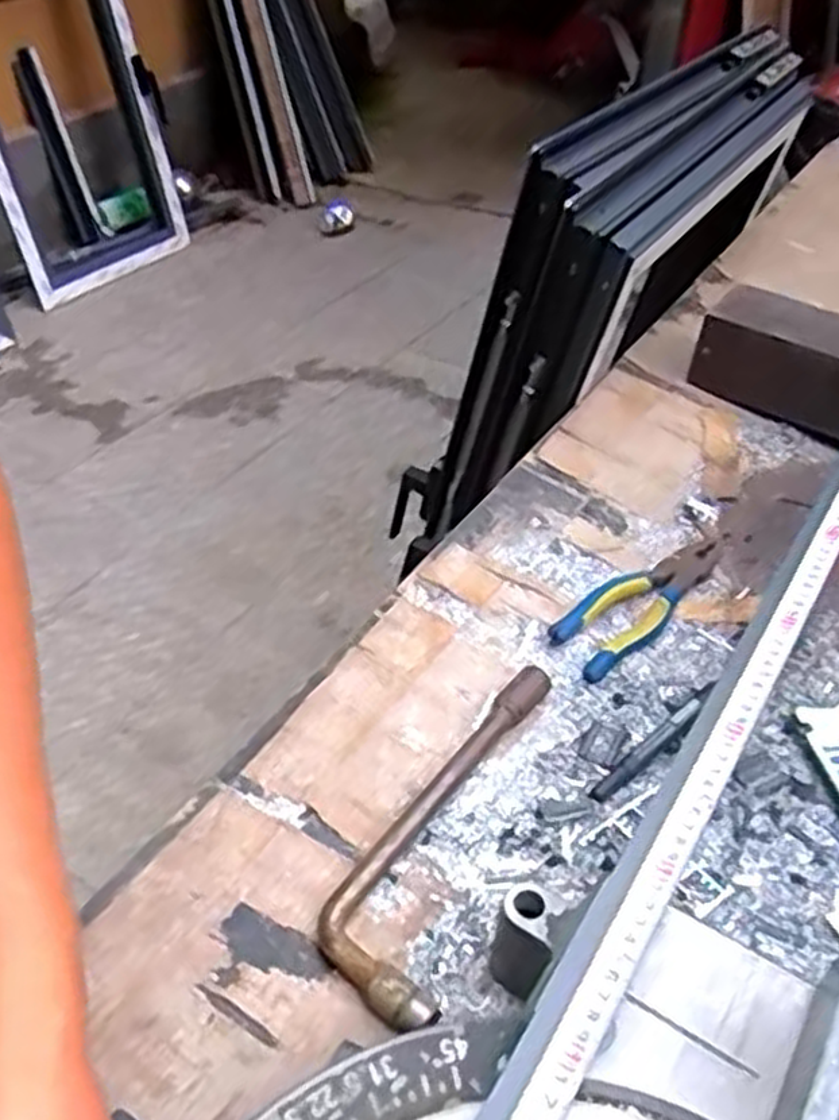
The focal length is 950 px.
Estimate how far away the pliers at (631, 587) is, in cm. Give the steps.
Opposite edges: (560, 645), (701, 539)
Physical size across the view ≈ 13.8 cm
Apparent size = √((701 − 560)² + (645 − 539)²) = 176 px
Depth = focal length × physical size / apparent size = 950 × 13.8 / 176 = 74.5 cm
